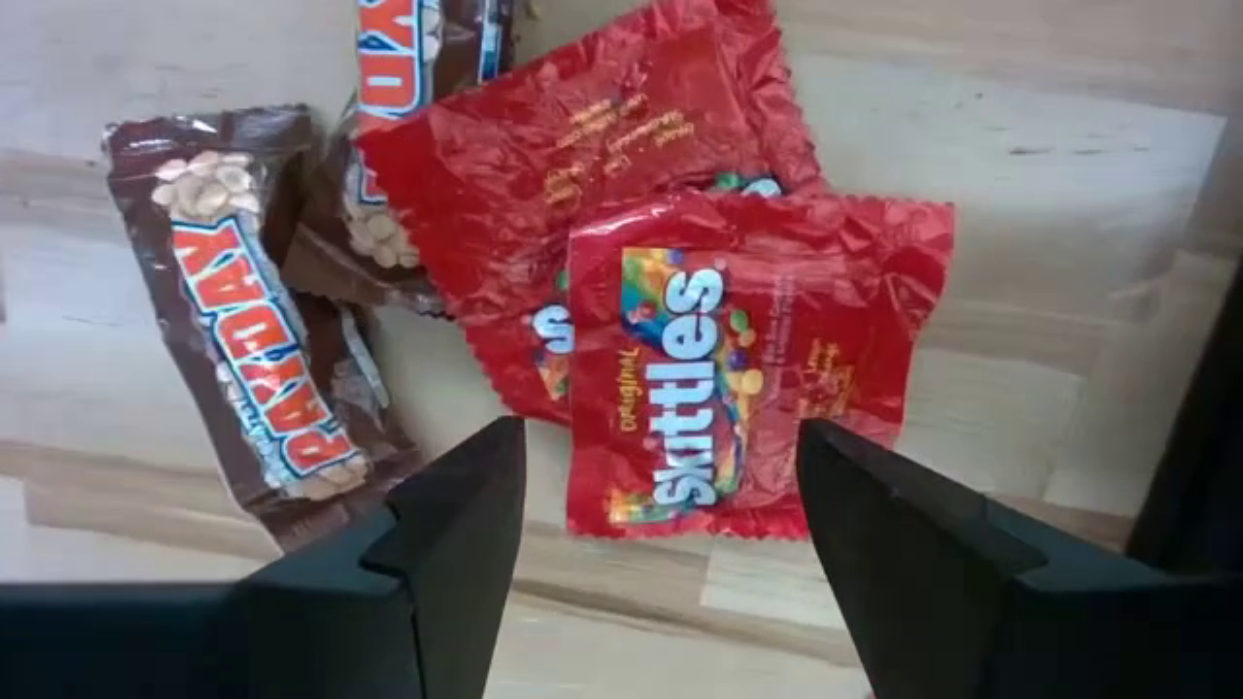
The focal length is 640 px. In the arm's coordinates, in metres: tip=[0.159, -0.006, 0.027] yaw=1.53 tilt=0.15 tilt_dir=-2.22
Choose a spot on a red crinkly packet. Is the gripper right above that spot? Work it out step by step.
Red crinkly packet: at (752, 299)
Spot straight below the gripper: (683, 406)
Gap right in the picture ~ 0.012 m
Gap up in the picture ~ 0.023 m
Picture right, in the arm's axes = (cos(yaw), sin(yaw)) = (cos(1.53), sin(1.53)) = (0.041, 0.999)
Picture up, in the arm's axes = (-sin(yaw), cos(yaw)) = (-0.999, 0.041)
Move = gap right * picture right + gap up * picture up = 0.012 * (0.041, 0.999) + 0.023 * (-0.999, 0.041) = (-0.022, 0.013) m
New position = tip + move = (0.159, -0.006) + (-0.022, 0.013) = (0.137, 0.007) m
Distance to move = sqrt((-0.022)**2 + 0.013**2) = 0.026 m
Lined up (within 0.02 m)? 0.026 >= 0.02, so no
